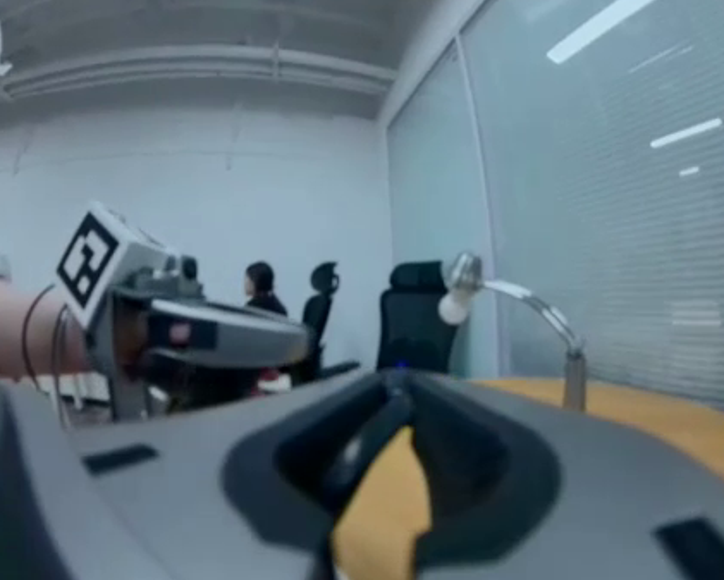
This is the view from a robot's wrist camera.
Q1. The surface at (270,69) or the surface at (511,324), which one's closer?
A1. Going with the surface at (511,324).

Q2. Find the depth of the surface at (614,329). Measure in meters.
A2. Looks like 0.52 m.

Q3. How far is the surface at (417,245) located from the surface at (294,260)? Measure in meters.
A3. Roughly 0.97 m.

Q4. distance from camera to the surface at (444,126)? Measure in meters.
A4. Looks like 1.20 m.

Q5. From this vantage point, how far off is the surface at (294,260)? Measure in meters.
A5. Around 2.02 m.

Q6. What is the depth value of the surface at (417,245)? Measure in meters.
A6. Approximately 1.64 m.

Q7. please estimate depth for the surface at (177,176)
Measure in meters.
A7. The depth is 1.85 m.

